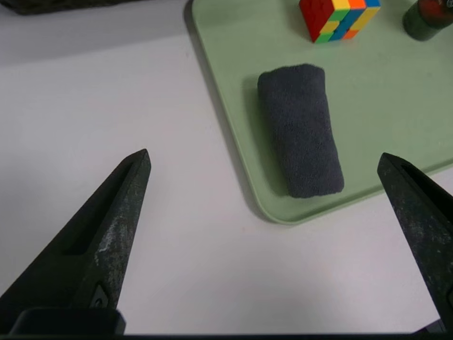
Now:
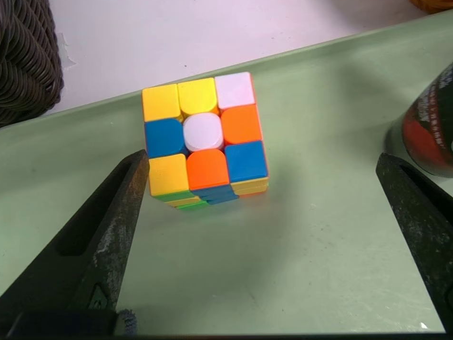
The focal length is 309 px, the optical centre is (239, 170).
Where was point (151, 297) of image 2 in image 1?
hidden
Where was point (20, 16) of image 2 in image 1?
out of view
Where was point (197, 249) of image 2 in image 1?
[323, 61]
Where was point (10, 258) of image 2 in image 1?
[221, 60]
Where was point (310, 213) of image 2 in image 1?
[374, 49]
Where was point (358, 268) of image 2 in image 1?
[397, 75]
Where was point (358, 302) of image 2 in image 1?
[399, 89]
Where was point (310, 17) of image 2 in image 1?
out of view
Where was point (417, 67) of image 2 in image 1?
out of view
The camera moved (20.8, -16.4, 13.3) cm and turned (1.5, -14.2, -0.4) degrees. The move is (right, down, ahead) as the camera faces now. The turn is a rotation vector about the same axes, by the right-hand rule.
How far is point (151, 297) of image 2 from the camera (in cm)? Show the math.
Same point in image 1: hidden, so can't triangulate
Depth ≈ 18.3 cm
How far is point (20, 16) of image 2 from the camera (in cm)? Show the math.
Same point in image 1: out of view, so can't triangulate
Depth ≈ 16.6 cm
